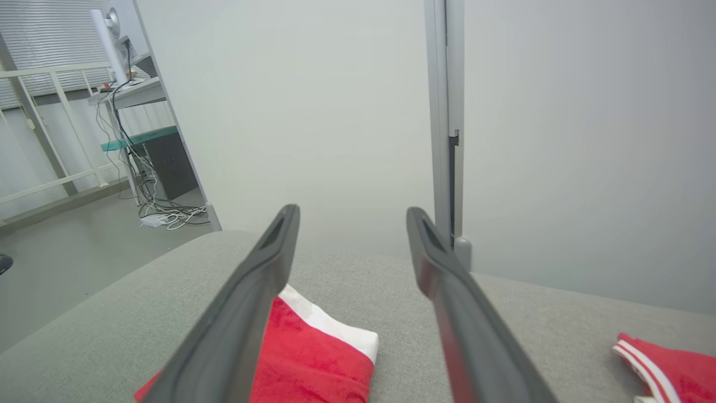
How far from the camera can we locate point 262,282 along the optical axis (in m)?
0.074

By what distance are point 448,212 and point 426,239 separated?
2.073ft

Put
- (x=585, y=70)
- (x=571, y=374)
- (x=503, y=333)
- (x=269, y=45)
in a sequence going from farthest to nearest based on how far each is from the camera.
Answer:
(x=269, y=45) → (x=585, y=70) → (x=571, y=374) → (x=503, y=333)

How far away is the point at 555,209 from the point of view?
0.557 meters

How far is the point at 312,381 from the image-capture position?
216 millimetres

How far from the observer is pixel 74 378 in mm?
291

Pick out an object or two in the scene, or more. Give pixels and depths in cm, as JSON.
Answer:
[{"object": "red garment", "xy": [313, 357], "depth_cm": 23.4}]

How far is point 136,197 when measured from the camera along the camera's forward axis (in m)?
1.967

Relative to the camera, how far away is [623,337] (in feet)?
0.781

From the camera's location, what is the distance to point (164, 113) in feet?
7.593

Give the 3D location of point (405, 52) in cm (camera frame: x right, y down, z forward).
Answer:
(10.3, -30.7, 57.8)

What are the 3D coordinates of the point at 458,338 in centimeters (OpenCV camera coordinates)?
(2.4, 3.3, 6.4)

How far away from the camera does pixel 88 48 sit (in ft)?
6.673

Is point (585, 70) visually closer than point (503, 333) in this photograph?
No

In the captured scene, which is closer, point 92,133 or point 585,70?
point 585,70

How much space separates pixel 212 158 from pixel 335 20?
2.490ft

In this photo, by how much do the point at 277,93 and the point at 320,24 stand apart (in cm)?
23.1

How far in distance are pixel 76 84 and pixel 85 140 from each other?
0.439 m
